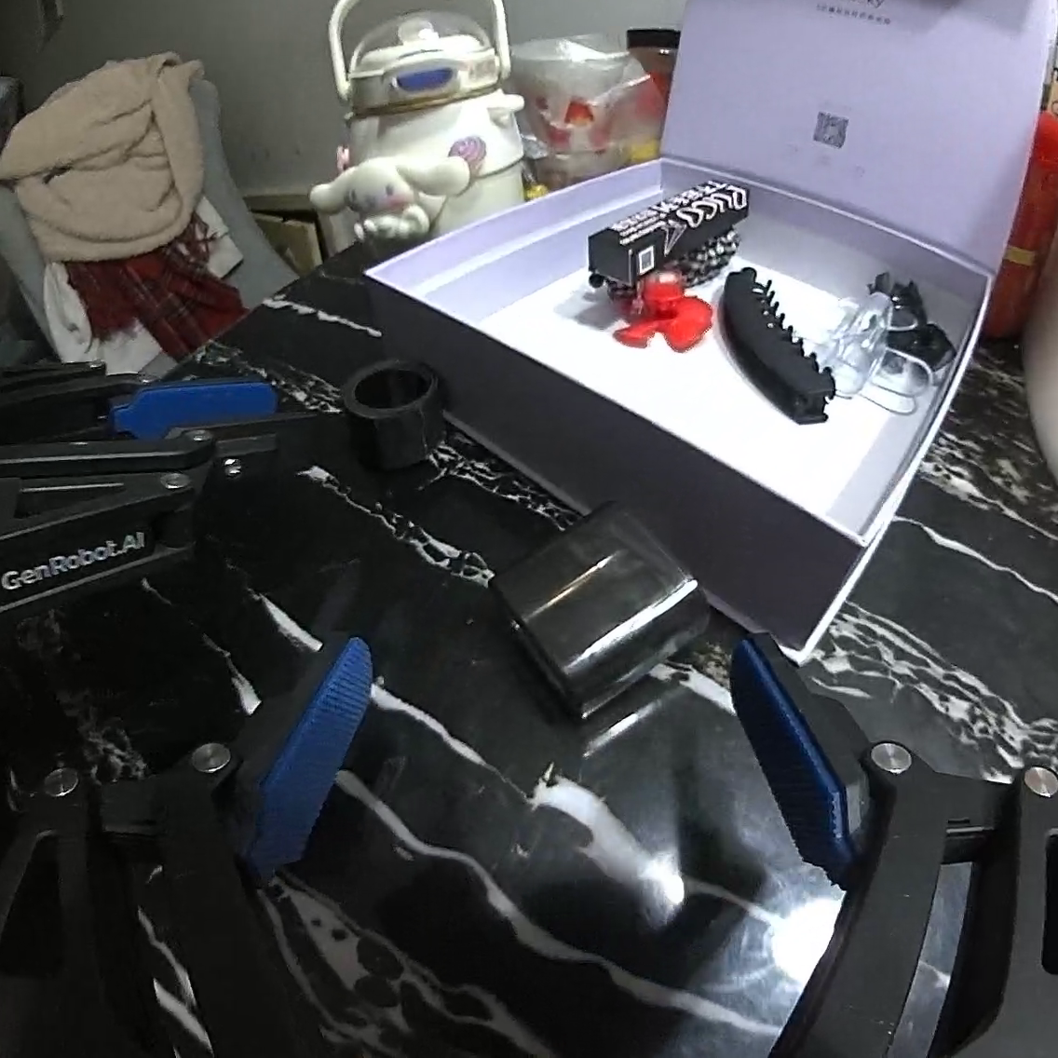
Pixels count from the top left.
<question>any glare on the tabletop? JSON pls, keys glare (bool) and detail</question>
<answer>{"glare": true, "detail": "bright light reflections on the glossy black surface near the bottom right"}</answer>
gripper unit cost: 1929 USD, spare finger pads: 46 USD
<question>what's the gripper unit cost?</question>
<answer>1929 USD</answer>
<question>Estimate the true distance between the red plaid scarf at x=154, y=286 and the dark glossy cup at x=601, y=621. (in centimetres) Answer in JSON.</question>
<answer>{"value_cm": 87.2}</answer>
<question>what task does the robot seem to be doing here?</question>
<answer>looks like sorting small items into a box</answer>
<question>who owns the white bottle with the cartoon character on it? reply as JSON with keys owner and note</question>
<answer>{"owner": null, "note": "can't tell the owner from a photo"}</answer>
